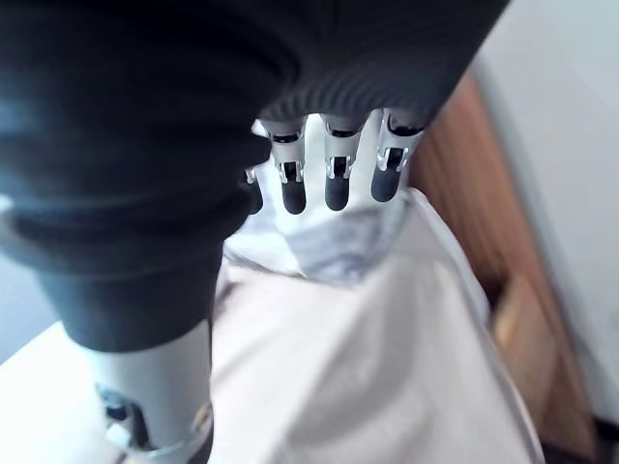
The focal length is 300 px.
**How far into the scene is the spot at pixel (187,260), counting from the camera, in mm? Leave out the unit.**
69

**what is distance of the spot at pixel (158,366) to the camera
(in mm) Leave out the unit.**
81

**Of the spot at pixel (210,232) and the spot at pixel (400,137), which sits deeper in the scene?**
spot at pixel (400,137)

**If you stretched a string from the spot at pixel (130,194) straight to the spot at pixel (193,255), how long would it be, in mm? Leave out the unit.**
19

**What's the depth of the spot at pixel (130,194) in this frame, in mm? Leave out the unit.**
55

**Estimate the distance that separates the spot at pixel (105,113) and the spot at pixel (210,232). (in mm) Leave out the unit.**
29

